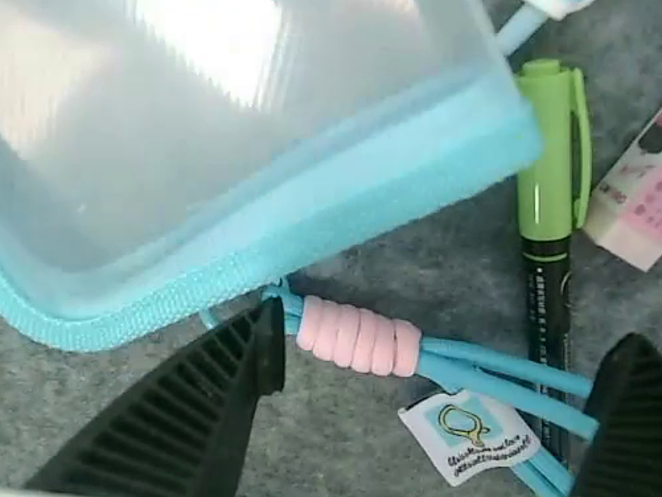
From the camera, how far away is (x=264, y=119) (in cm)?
13.3

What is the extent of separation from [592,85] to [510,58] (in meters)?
0.02

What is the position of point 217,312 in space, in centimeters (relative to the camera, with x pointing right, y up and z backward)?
(-2.9, -1.7, -15.5)

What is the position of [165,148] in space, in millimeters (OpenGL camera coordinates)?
(-38, 23, -135)

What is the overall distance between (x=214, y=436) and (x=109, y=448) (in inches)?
0.60

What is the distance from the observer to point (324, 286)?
15.1 centimetres

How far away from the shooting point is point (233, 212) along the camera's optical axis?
141 millimetres

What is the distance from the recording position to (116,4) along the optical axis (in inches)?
4.82

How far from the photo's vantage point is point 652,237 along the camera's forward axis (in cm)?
13.2

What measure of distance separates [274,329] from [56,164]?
0.06 m

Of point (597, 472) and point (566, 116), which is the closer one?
point (597, 472)

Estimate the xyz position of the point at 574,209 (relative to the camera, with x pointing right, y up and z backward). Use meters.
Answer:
(0.055, 0.009, -0.137)

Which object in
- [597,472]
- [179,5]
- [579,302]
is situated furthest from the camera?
[579,302]

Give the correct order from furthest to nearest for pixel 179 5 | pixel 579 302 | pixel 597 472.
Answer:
pixel 579 302 > pixel 179 5 > pixel 597 472

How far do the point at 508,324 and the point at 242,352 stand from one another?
0.248 feet

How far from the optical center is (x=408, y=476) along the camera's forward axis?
0.584 feet

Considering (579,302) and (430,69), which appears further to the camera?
(579,302)

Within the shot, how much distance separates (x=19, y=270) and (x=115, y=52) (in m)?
0.06

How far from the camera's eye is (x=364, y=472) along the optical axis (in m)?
0.18

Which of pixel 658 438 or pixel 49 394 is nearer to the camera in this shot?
pixel 658 438

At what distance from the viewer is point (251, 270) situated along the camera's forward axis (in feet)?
0.43

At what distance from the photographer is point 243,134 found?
0.13 metres

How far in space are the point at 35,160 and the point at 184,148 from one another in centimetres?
3.4
